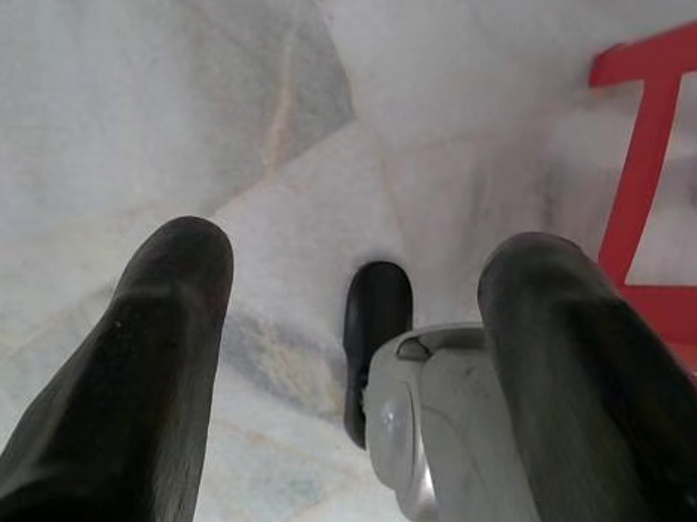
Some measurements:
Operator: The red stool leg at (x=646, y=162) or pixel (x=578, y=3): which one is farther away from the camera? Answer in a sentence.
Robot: The more distant is pixel (x=578, y=3).
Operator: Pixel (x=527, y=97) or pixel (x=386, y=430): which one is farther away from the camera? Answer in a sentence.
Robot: The more distant is pixel (x=527, y=97).
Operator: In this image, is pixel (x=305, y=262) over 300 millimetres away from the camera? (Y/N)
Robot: Y
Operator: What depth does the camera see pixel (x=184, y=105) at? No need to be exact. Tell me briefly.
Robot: Depth: 624 millimetres.
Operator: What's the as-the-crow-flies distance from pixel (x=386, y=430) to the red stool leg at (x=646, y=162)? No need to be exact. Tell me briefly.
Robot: Estimated: 387 millimetres.
